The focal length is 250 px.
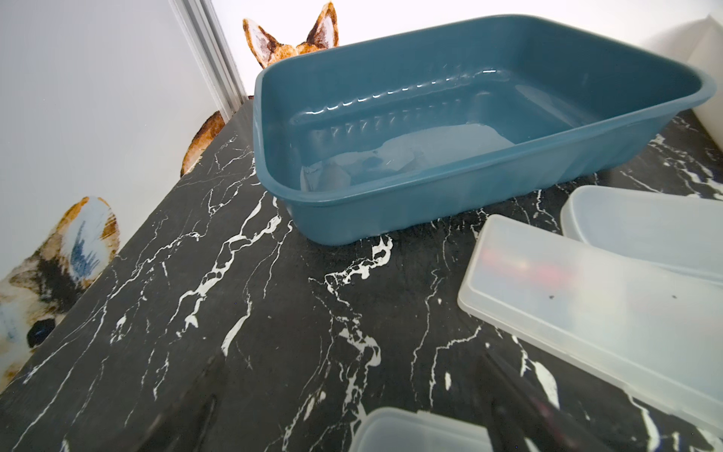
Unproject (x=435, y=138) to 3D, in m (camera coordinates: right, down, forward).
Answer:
(0.094, -0.089, 0.293)

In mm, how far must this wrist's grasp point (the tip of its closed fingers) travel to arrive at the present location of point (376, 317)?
83

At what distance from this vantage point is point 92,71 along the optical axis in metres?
0.26

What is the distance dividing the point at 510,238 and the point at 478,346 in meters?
0.07

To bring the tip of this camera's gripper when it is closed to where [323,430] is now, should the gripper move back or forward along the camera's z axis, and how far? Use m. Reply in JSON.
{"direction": "forward", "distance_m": 0.044}

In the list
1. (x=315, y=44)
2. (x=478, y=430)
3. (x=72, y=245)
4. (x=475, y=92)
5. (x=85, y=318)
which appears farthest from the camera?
(x=315, y=44)

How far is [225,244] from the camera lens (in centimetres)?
23.0

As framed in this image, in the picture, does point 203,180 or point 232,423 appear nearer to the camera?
point 232,423

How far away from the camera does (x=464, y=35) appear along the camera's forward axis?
0.974ft

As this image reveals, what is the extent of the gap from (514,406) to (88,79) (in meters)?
0.41

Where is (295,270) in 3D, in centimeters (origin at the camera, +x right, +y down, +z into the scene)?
(-4.7, 3.8, 20.6)

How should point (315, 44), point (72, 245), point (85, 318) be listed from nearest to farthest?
1. point (85, 318)
2. point (72, 245)
3. point (315, 44)

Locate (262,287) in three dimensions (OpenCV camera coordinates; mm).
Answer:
(-72, 50, 199)

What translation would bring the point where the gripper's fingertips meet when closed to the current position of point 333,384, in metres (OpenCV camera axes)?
(-0.013, 0.043, 0.057)

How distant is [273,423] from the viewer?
143 mm

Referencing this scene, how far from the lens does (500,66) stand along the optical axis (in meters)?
0.33

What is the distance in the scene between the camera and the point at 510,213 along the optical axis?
0.22 metres

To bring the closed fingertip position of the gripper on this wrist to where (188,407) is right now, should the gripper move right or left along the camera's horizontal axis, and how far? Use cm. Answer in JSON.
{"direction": "left", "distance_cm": 4.6}

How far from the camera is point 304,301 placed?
0.19 metres

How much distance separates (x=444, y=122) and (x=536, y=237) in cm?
18.3

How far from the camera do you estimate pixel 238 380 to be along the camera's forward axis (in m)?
0.16

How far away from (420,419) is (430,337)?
42 millimetres

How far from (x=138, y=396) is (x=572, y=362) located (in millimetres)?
261

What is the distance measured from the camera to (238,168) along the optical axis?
11.83 inches

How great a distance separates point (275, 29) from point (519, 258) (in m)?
0.43

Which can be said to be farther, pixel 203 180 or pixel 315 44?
pixel 315 44

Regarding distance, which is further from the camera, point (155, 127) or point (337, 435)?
point (155, 127)
